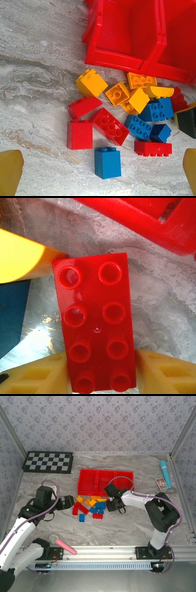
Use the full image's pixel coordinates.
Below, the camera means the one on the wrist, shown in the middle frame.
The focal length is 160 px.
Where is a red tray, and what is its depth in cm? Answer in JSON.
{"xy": [169, 226], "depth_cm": 4.9}
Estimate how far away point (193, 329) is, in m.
0.090
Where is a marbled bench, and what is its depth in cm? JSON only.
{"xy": [169, 308], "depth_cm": 8.8}
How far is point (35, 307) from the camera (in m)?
0.089
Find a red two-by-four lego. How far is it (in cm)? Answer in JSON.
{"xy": [94, 320], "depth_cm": 6.9}
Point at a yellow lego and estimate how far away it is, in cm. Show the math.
Pixel: (6, 255)
Opposite edges: (3, 283), (20, 236)
Size in the image = √((20 - 3)² + (283 - 236)²) = 50 px
Physical size ≈ 1.8 cm
Depth = focal length · physical size / size in the image = 160 · 1.8 / 50 = 5.8 cm
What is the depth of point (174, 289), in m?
0.086
